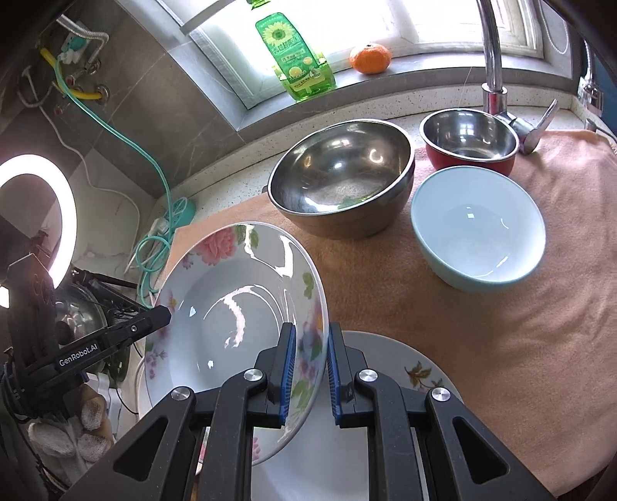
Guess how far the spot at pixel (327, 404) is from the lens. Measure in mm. About 171 mm
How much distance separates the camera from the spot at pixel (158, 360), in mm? About 168 mm
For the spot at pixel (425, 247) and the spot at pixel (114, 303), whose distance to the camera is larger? The spot at pixel (114, 303)
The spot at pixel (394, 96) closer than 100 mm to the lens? No
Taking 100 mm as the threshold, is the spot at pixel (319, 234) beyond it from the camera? Yes
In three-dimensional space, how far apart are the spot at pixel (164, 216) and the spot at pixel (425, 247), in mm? About 586 mm
